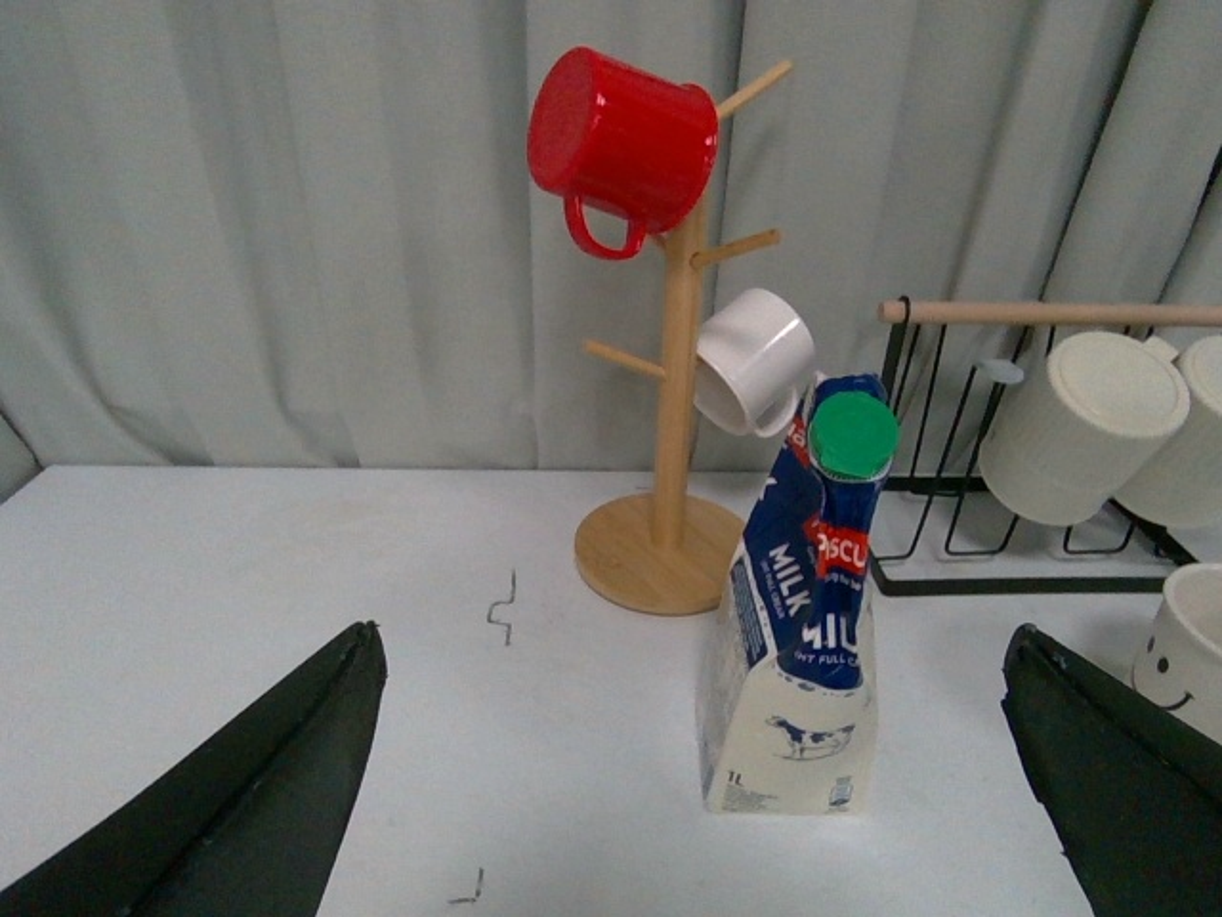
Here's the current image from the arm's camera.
[request] Estimate how far from the lens the cup at pixel (621, 142) is. In cm, please. Number only.
[reply] 34.3
[request] Measure the width of the cup at pixel (621, 142) from the image. In cm, please. Number only.
[reply] 9.0
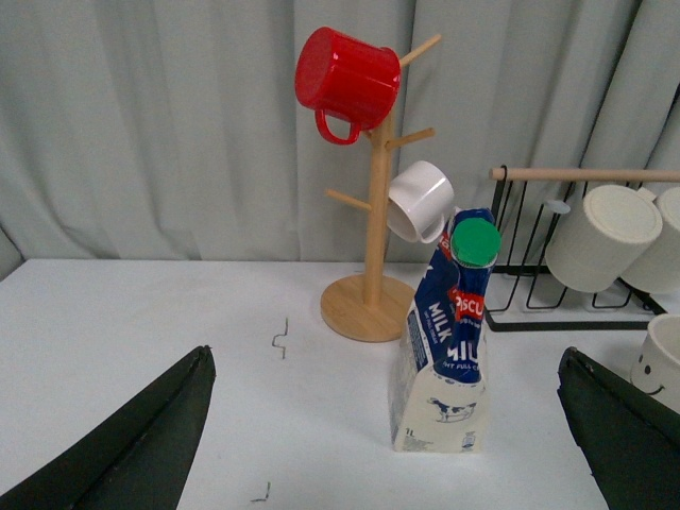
[request] Estimate how far from the lens the cup at pixel (347, 79) is. In cm, please. Number only.
[reply] 34.4
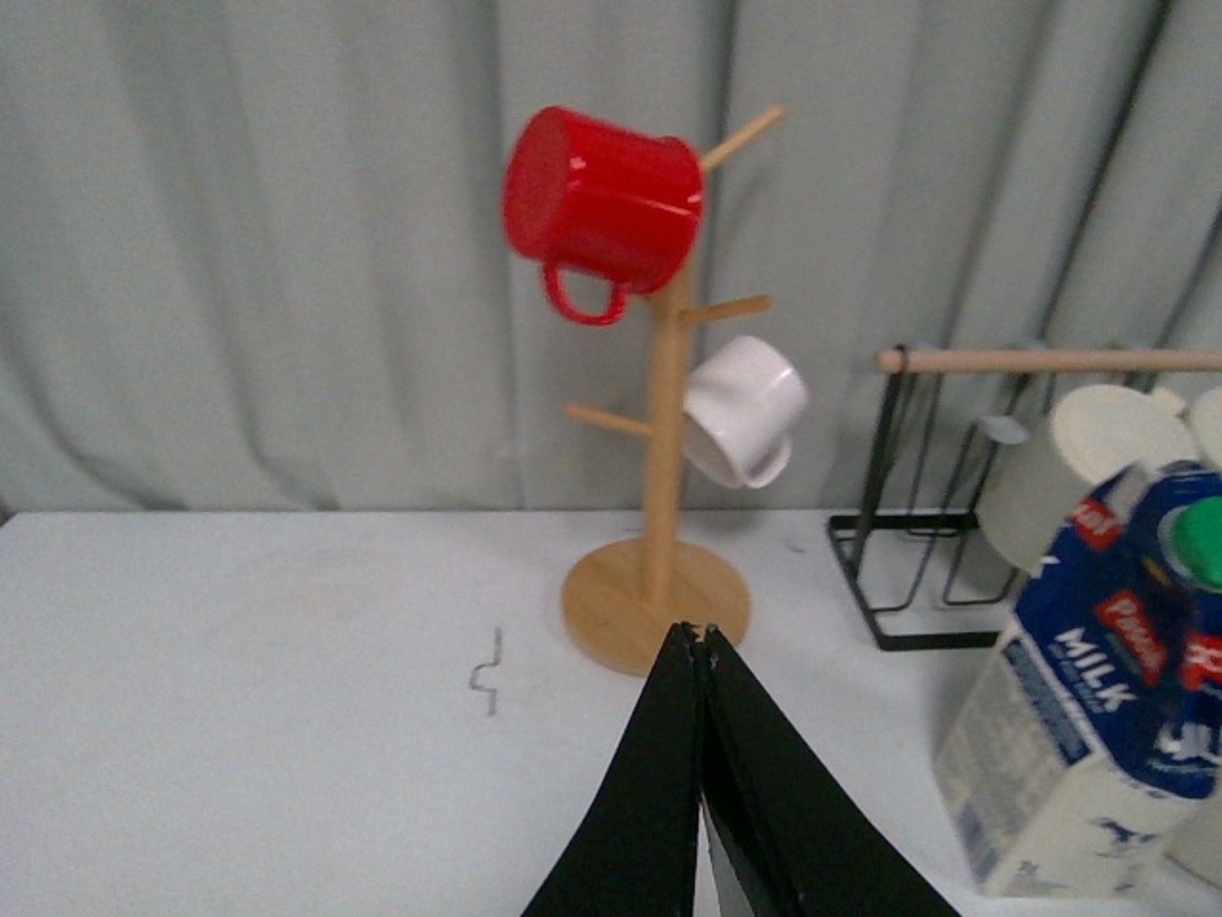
[request] Estimate how far from the lens the cup at pixel (604, 199) is. In cm, please. Number only.
[reply] 32.1
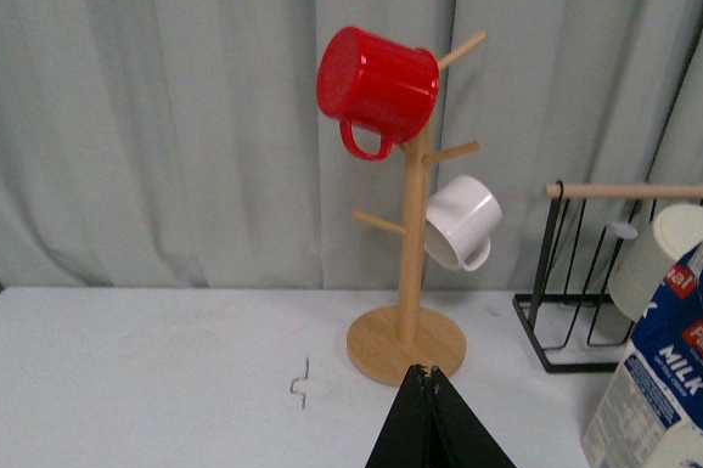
[request] Estimate how far from the lens the cup at pixel (377, 84) is. In cm, please. Number only.
[reply] 33.8
